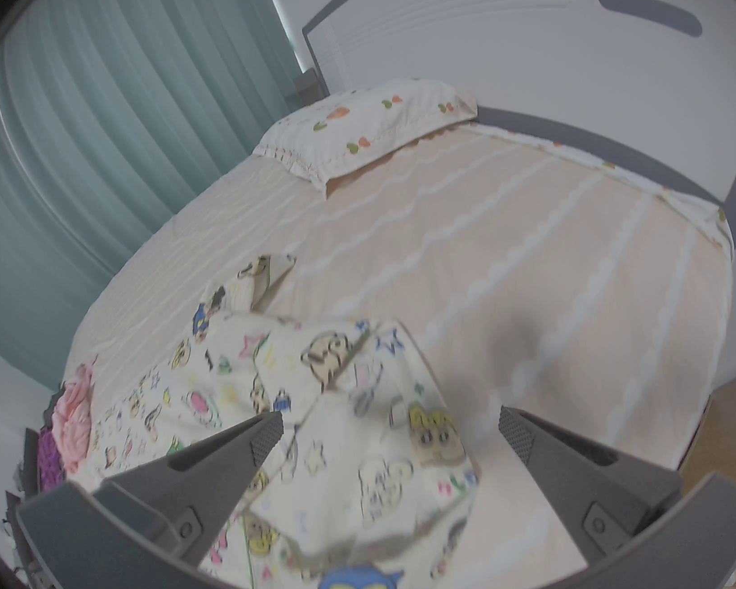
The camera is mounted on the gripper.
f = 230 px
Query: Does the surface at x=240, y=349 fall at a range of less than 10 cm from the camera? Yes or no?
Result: No
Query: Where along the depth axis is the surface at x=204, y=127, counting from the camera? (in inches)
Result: Approximately 37.9 in
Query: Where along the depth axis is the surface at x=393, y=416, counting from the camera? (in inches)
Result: Approximately 5.6 in
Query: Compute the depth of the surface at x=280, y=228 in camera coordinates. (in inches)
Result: Approximately 14.3 in
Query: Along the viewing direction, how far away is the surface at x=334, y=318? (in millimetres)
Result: Approximately 219 mm
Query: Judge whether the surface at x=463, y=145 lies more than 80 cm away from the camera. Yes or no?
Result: No
